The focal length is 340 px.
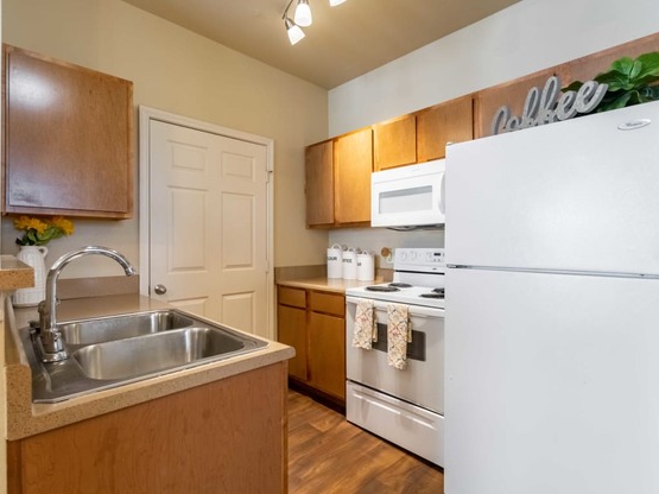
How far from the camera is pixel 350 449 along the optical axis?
79.1 inches

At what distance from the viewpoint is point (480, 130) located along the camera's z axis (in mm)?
2014

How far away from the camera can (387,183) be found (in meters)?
2.40

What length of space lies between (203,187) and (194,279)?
2.25 ft

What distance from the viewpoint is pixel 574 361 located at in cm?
123

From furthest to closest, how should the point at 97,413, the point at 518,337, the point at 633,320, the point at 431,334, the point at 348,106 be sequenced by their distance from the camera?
1. the point at 348,106
2. the point at 431,334
3. the point at 518,337
4. the point at 633,320
5. the point at 97,413

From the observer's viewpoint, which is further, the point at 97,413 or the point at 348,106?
the point at 348,106

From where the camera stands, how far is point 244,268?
273cm

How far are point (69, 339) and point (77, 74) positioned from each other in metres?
1.33

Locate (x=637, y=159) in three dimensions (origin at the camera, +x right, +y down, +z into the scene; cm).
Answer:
(99, -28, 110)

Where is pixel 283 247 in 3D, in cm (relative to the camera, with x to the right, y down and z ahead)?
(-42, 1, 302)

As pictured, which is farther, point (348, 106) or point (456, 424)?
point (348, 106)

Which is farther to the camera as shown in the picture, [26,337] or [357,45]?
[357,45]

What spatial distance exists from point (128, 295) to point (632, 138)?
101 inches

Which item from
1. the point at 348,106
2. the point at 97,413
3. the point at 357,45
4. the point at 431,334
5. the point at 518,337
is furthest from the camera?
the point at 348,106

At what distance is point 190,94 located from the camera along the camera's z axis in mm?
2434

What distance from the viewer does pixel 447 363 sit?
1.60m

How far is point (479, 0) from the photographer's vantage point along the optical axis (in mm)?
2130

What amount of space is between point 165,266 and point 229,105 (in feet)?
4.42

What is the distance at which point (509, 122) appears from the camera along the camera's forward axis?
156cm

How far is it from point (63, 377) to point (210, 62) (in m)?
2.42

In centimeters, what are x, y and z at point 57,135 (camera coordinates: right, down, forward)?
(-134, -55, 165)

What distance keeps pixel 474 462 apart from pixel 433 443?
1.17ft
